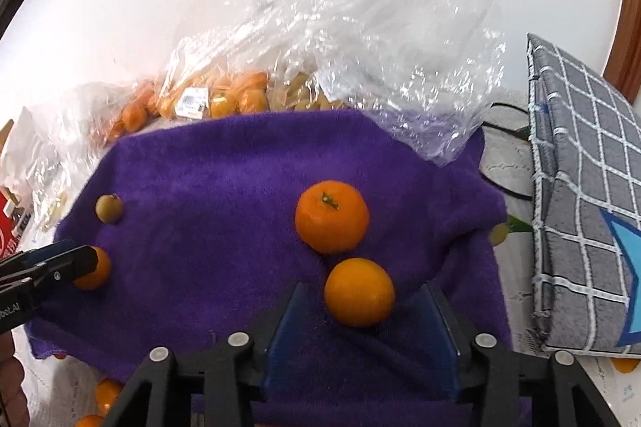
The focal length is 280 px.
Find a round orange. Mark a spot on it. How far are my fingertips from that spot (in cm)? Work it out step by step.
Where the fingertips would meet: pixel (364, 292), depth ~ 12.9 cm
Round orange: pixel (359, 291), depth ~ 12.2 cm
Ahead = object depth - fingertip depth = 12.2 - 12.9 = -0.7 cm
Right of the fingertips ~ -0.2 cm
Down from the fingertips ~ -0.2 cm
Total distance = sqrt(ahead**2 + right**2 + down**2) = sqrt((-0.7)**2 + (-0.2)**2 + (-0.2)**2) = 0.8 cm
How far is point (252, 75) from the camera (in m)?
0.27
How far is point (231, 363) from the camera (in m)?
0.06
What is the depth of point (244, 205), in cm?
18.9
